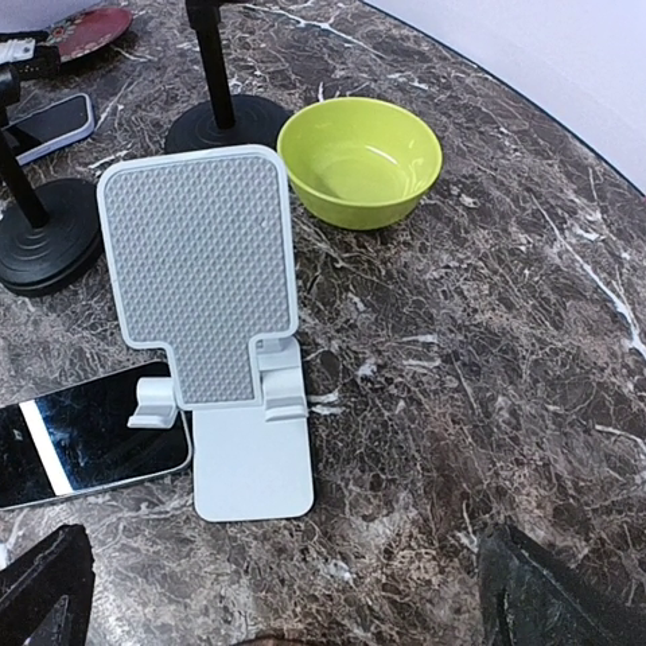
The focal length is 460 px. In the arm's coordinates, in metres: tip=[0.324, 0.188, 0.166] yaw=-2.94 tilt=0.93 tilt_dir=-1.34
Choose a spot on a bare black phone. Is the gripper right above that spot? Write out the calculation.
Bare black phone: pixel (81, 436)
Where the gripper would land: (296, 553)
Error right in the image: about -0.130 m
Error up in the image: about 0.062 m
Image right, in the arm's axes = (cos(yaw), sin(yaw)) = (cos(-2.94), sin(-2.94)) = (-0.980, -0.200)
Image up, in the arm's axes = (-sin(yaw), cos(yaw)) = (0.200, -0.980)
Move = error right * image right + error up * image up = -0.130 * (-0.980, -0.200) + 0.062 * (0.200, -0.980) = (0.140, -0.035) m
Target = tip + move = (0.324, 0.188) + (0.140, -0.035) = (0.464, 0.153) m
Length of the move = sqrt(0.140^2 + (-0.035)^2) = 0.144 m
Lined up (within 0.02 m)? 0.144 >= 0.02, so no
